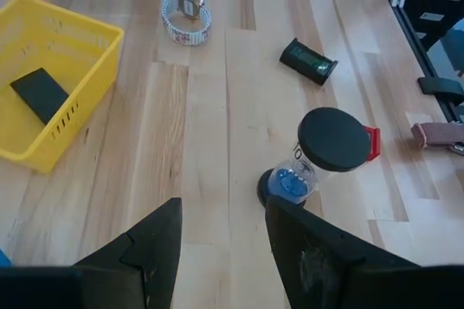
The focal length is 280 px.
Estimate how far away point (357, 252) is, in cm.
6.3
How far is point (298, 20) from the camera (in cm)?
39.9
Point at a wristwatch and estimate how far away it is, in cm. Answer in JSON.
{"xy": [177, 34], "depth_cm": 33.3}
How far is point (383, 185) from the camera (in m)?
0.284
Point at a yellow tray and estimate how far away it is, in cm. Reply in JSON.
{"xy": [37, 35], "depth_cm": 28.9}
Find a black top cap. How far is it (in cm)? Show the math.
Pixel: (333, 138)
Opposite edges: (307, 113), (359, 165)
Span in the image = √((359 - 307)² + (165 - 113)²) = 74 px
Actual span ≈ 4.5 cm
Depth = focal length · actual span / span in the image = 280 · 4.5 / 74 = 17.0 cm
